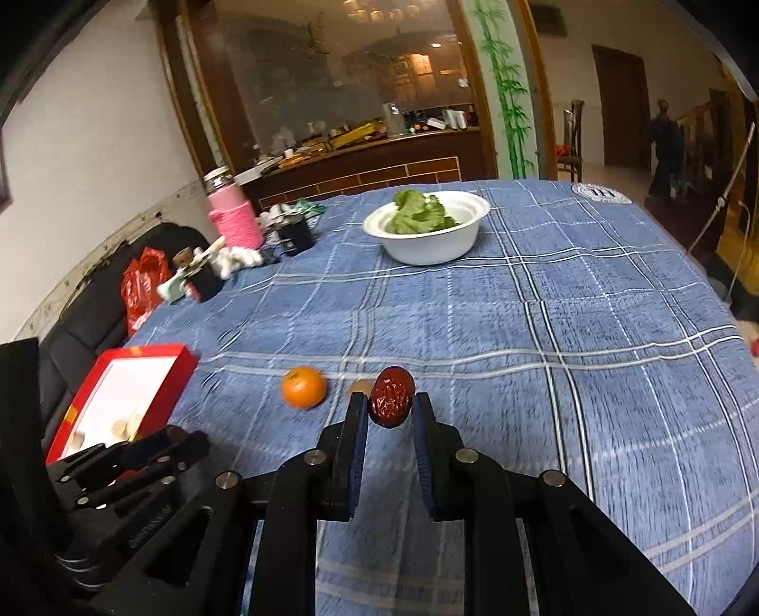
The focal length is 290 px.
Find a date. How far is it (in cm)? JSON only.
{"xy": [393, 388], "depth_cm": 12.4}
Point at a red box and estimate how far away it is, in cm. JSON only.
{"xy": [156, 403], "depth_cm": 22.0}
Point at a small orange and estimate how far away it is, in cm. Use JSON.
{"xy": [304, 385], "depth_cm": 20.1}
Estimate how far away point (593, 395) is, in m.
0.16
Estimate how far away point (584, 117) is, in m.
2.64
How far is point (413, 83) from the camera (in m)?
0.90
